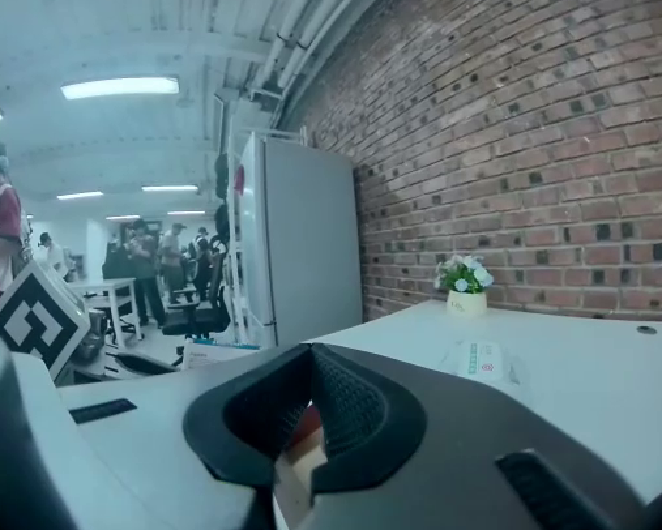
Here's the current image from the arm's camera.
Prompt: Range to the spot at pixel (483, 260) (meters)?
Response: 0.589 m

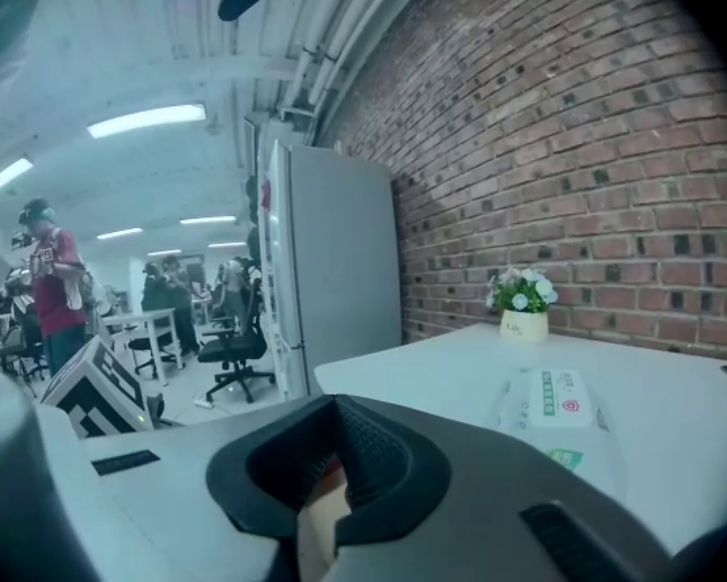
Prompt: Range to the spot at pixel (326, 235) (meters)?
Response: 0.758 m

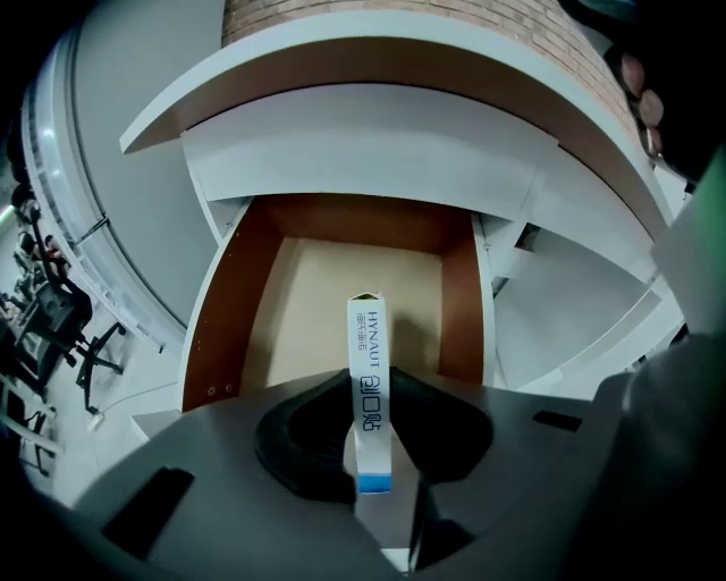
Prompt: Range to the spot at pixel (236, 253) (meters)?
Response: 0.192 m

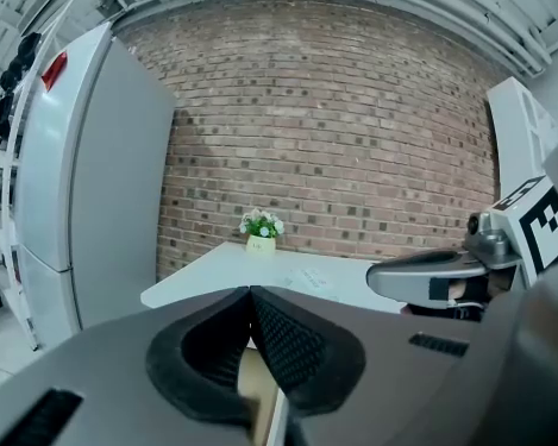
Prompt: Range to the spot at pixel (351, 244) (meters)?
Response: 0.891 m

